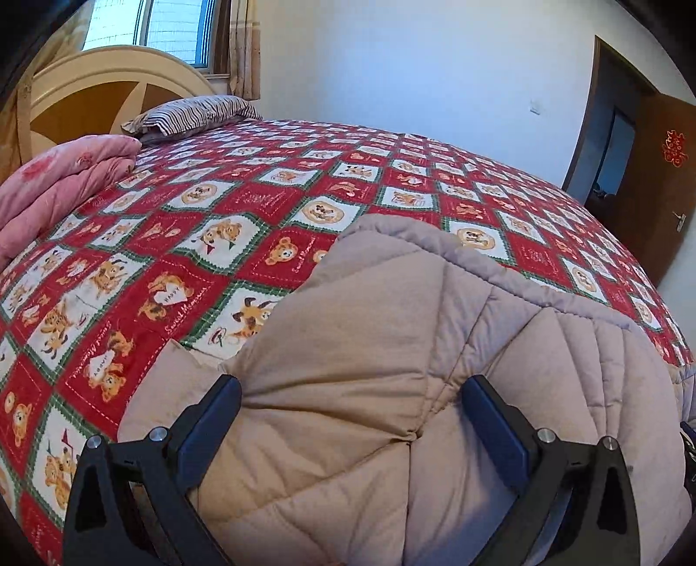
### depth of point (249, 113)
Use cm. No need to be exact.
97 cm.

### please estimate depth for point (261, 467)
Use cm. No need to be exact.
8 cm.

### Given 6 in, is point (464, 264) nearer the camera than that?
Yep.

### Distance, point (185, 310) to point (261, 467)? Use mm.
142 mm.

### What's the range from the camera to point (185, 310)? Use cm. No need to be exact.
17 cm.

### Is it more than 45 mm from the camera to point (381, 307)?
Yep.

